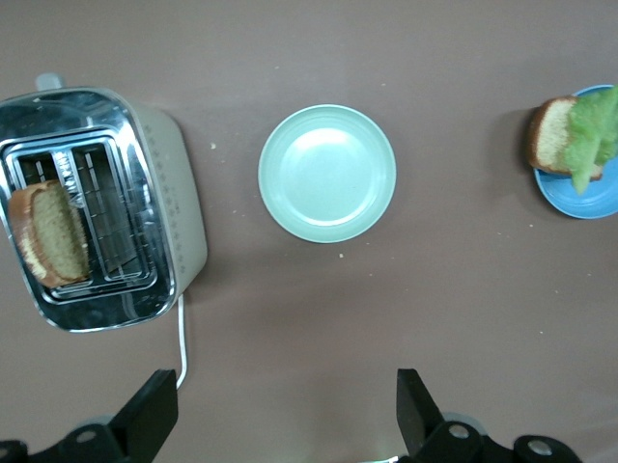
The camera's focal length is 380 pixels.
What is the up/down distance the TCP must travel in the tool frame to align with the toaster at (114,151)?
up by 127 millimetres
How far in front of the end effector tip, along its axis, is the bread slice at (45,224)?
197 millimetres
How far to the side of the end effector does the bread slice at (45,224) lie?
left by 246 millimetres
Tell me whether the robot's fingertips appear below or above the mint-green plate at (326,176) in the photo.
below
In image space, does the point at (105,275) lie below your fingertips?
no
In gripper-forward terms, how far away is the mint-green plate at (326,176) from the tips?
409 millimetres
